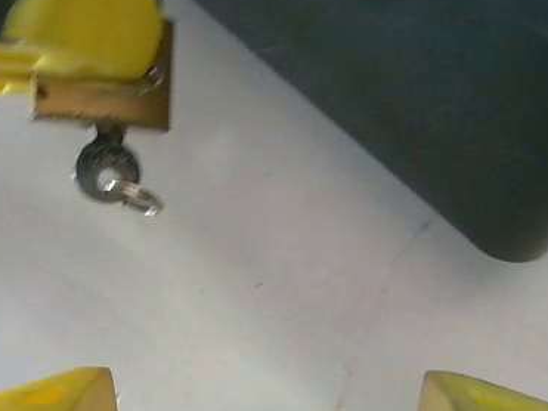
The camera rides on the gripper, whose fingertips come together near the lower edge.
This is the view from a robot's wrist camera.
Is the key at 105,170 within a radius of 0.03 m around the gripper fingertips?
no

